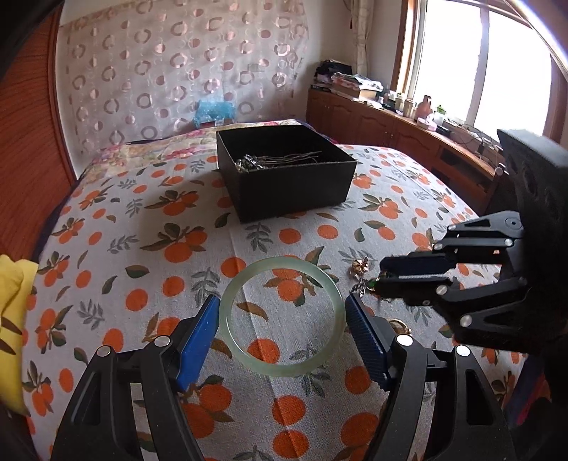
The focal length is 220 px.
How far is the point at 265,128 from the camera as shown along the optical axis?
0.874 ft

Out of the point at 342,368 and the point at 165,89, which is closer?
the point at 342,368

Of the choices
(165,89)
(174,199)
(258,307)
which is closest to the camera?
(258,307)

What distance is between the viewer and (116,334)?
0.12 m

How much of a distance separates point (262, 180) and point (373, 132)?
159.0 cm

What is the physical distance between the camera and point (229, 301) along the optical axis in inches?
4.72

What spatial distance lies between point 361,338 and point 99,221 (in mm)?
288

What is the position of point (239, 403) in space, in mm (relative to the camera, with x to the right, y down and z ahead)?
(-27, 97, 104)

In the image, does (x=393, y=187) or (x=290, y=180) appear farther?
(x=393, y=187)

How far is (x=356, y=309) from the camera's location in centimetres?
10.0

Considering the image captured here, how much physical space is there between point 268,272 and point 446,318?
0.13m

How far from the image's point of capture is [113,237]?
181 mm

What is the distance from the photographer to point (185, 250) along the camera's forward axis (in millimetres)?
181

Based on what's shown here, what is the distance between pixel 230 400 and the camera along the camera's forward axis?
104 millimetres

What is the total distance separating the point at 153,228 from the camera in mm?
196

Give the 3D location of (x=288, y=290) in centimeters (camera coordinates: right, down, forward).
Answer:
(0.4, 3.7, 16.5)

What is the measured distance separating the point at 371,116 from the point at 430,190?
4.577 ft
